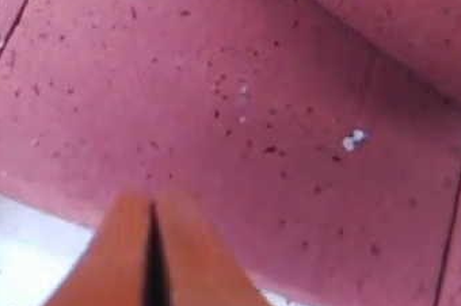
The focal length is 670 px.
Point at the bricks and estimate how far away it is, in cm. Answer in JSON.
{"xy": [202, 65], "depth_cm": 17.5}
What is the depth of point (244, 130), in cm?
16.8
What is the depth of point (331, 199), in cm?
16.3
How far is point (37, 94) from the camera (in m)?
0.172
